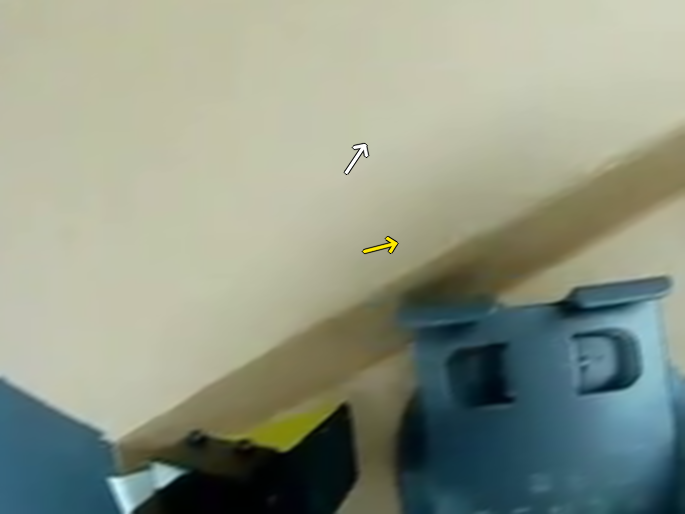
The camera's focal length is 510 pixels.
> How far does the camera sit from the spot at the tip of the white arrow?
~107 millimeters
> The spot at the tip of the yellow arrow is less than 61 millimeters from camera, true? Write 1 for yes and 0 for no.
0
